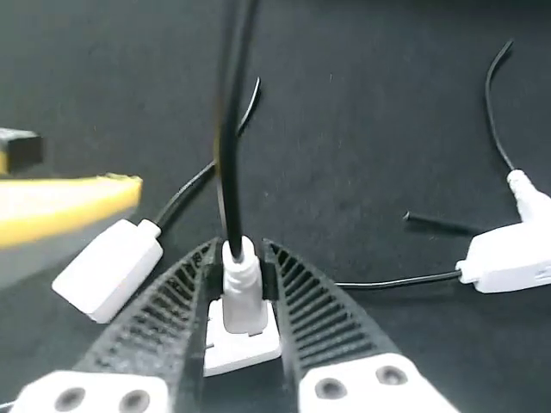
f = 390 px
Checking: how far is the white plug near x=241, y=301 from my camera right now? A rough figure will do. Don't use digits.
Twelve centimetres.

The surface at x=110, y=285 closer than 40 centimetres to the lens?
Yes.

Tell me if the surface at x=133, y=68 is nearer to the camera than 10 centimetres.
No.

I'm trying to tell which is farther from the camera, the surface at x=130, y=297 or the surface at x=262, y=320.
The surface at x=130, y=297.

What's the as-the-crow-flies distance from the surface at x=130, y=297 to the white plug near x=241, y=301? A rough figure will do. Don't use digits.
Eleven centimetres.

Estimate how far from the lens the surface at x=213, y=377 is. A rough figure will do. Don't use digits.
Eighteen centimetres.

